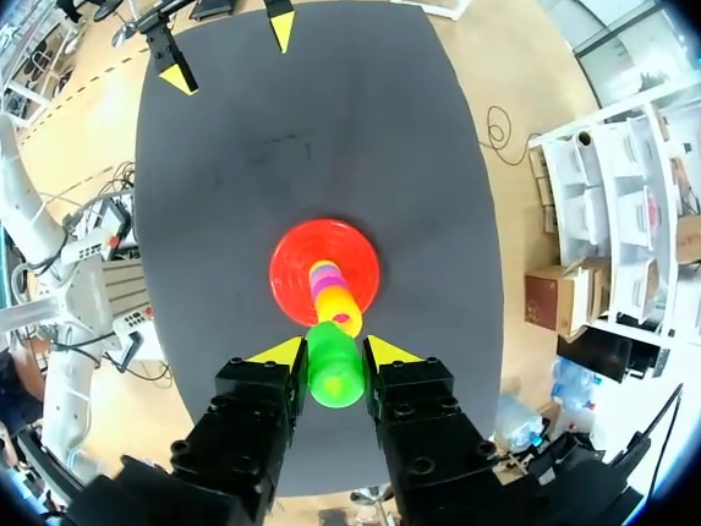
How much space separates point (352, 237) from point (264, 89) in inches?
12.12

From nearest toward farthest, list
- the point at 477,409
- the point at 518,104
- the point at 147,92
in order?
1. the point at 147,92
2. the point at 477,409
3. the point at 518,104

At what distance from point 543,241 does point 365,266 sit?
1494 millimetres

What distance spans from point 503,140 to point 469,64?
0.539 m

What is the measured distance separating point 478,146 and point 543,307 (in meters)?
1.211

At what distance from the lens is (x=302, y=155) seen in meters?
0.386

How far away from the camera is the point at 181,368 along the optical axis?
39.5 centimetres

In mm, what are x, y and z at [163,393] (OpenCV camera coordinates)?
(-1129, 826, 1126)

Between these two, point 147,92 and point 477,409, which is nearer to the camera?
point 147,92

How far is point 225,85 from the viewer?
35.1 centimetres

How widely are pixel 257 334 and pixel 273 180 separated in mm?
256

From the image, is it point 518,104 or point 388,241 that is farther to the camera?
point 518,104

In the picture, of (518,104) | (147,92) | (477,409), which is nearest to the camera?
(147,92)

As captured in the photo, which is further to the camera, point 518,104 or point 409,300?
point 518,104

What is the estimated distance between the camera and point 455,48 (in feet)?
3.603

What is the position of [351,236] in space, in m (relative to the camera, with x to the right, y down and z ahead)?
(0.002, -0.039, 0.385)

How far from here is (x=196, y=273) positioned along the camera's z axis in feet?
1.259

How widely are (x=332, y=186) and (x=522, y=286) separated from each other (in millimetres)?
1418

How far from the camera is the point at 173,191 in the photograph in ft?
1.190

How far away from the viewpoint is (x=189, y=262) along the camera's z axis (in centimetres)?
38.0

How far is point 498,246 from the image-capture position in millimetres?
443

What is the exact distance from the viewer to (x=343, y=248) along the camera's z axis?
0.387 m

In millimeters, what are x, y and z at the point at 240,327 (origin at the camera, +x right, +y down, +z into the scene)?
(-185, 111, 401)
